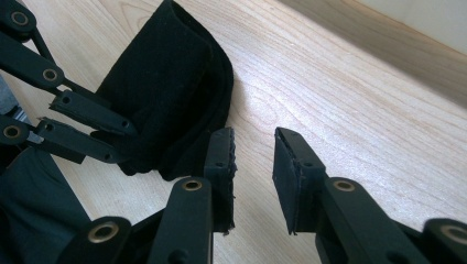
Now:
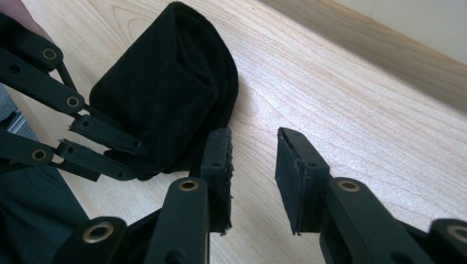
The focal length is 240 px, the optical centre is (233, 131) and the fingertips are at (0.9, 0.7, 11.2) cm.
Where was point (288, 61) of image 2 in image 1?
[310, 66]
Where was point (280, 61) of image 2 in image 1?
[301, 66]
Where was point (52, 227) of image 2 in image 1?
[57, 231]
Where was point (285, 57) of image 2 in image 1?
[307, 63]
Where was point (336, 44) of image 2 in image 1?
[363, 50]
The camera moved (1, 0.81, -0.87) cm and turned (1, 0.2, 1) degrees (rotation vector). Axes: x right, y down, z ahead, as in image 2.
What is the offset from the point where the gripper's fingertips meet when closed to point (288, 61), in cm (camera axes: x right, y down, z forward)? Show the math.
In image 1: (310, 66)
Lens distortion: small
Corrected for the turn = (310, 66) rotated by (-1, -0.2, -1) degrees = (308, 69)
Disparity in x = 308 - 288 = 20 px
Pixels from centre = 308 - 233 = 75 px
Depth = (focal length × move right - pixels from centre × move ahead) / disparity = (240 × 1 - 75 × (-0.87)) / 20 = (240 - (-65.25)) / 20 = 305.25 / 20 = 15.3 cm
Right of the camera = (x - centre x) × depth / focal length = (288 - 233) × 15.3 / 240 = 3.5 cm
Down from the camera = (y - centre y) × depth / focal length = (61 - 131) × 15.3 / 240 = -4.5 cm
From the fingertips = (right, down, depth) - fingertips = (3.5, -4.5, 15.3) - (0.9, 0.7, 11.2) = (2.6, -5.2, 4.1) cm
Between the fingers? no
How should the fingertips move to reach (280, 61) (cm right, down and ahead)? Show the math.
In image 1: (301, 66)
Lens distortion: small
Corrected for the turn = (301, 66) rotated by (-1, -0.2, -1) degrees = (299, 69)
Disparity in x = 299 - 280 = 19 px
Pixels from centre = 299 - 233 = 66 px
Depth = (focal length × move right - pixels from centre × move ahead) / disparity = (240 × 1 - 66 × (-0.87)) / 19 = (240 - (-57.42)) / 19 = 297.42 / 19 = 15.7 cm
Right of the camera = (x - centre x) × depth / focal length = (280 - 233) × 15.7 / 240 = 3.1 cm
Down from the camera = (y - centre y) × depth / focal length = (61 - 131) × 15.7 / 240 = -4.6 cm
From the fingertips = (right, down, depth) - fingertips = (3.1, -4.6, 15.7) - (0.9, 0.7, 11.2) = (2.2, -5.3, 4.5) cm
Between the fingers? no
